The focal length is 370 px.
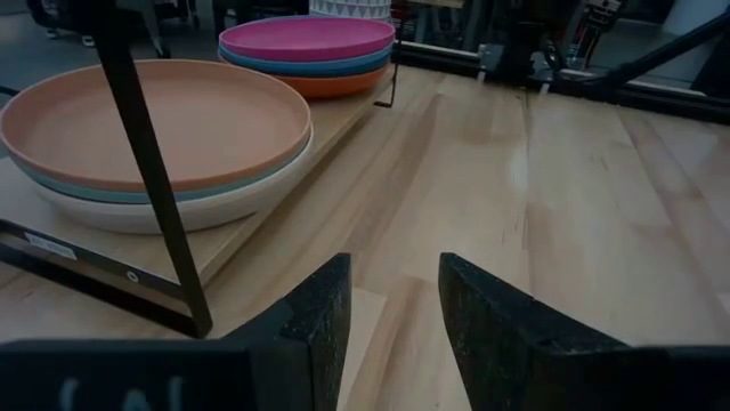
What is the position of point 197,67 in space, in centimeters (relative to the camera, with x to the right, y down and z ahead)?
(-14.9, -12.4, 32.2)

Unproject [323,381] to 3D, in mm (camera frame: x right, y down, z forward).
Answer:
(-8, 32, 68)

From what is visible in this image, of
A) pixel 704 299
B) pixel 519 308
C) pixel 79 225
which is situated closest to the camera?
pixel 519 308

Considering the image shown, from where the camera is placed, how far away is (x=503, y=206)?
0.350 m

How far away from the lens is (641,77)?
65.9cm

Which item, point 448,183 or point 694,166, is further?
point 694,166

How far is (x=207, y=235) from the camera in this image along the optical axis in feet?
0.716

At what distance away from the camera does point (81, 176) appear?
0.189 metres

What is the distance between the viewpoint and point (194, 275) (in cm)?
19.0

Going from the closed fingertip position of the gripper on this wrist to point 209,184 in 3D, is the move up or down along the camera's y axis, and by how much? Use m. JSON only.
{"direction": "up", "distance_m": 0.033}

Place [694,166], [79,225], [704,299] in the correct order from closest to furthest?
[79,225], [704,299], [694,166]

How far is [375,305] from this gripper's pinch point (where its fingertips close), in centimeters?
14.1

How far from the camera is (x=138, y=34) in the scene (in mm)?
3554

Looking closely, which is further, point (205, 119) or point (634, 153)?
point (634, 153)

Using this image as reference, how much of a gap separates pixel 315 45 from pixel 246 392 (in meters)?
0.437

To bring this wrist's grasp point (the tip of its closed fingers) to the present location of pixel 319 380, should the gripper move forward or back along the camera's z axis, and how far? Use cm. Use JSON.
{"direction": "back", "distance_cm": 4.4}

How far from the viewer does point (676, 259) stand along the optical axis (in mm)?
311

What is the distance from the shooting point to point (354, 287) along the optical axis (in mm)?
254

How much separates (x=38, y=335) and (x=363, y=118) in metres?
0.382

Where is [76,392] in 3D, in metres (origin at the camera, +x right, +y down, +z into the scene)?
(-0.028, 0.018, 0.035)

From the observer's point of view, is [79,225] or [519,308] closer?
[519,308]

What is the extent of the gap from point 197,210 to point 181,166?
39 millimetres

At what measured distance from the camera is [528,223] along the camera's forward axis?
332 mm

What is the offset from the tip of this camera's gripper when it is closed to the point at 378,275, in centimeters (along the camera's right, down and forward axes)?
(-0.2, 2.9, 15.5)

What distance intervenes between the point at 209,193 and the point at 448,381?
0.559 ft

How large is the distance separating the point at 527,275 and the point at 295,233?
0.181 m

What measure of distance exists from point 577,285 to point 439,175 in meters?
0.166
